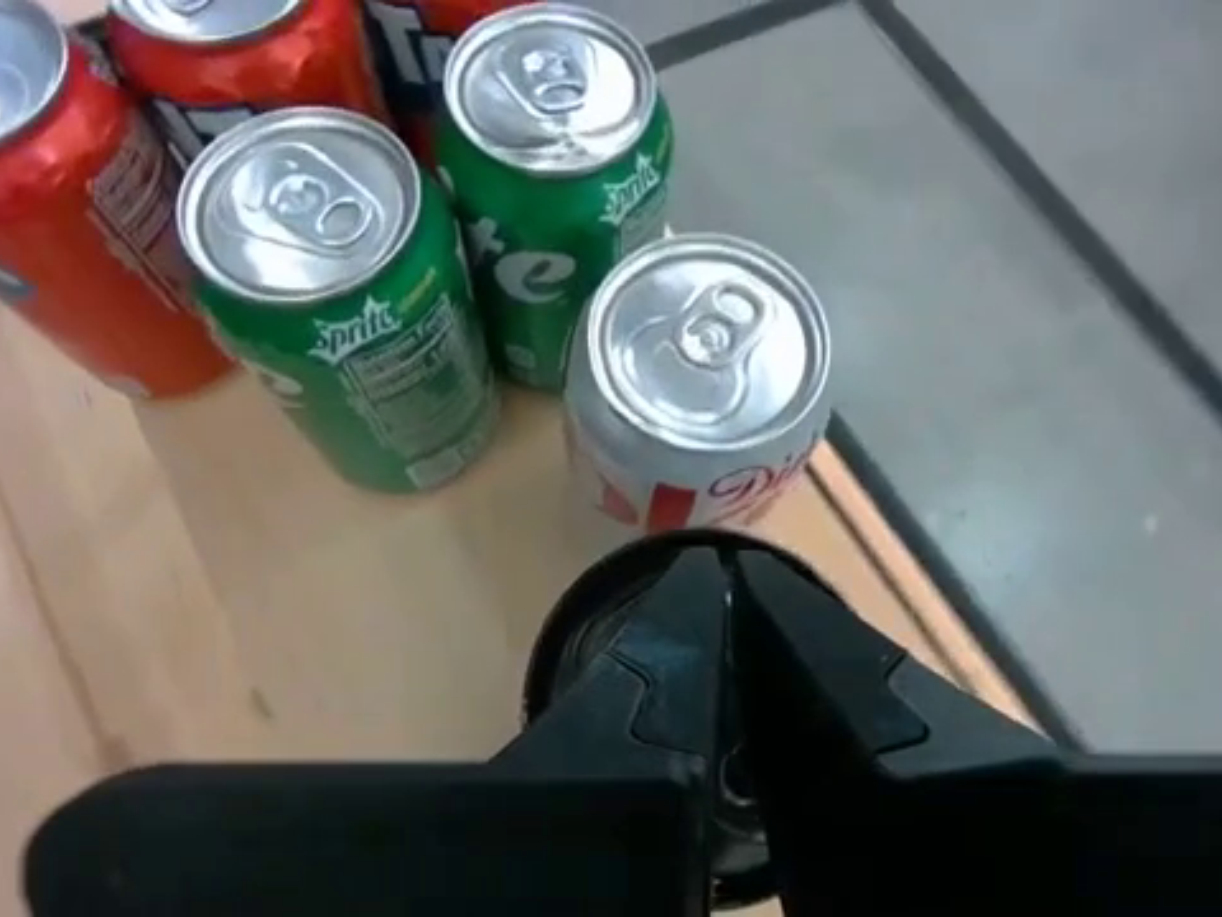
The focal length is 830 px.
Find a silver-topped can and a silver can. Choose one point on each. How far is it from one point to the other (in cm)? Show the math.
Silver-topped can: at (316, 225), depth ≈ 18.6 cm
Silver can: at (696, 398), depth ≈ 17.8 cm
Difference in the image plane ≈ 9.4 cm
Depth difference = 18.6 - 17.8 = 0.8 cm
Total distance = √(difference in the image plane² + depth difference²) = √(9.4² + 0.8²) = 9.4 cm
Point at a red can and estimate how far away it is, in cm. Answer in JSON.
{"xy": [11, 154], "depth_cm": 19.3}
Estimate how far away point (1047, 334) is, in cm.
149.5
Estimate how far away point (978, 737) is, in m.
0.061
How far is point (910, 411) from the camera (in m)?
1.424
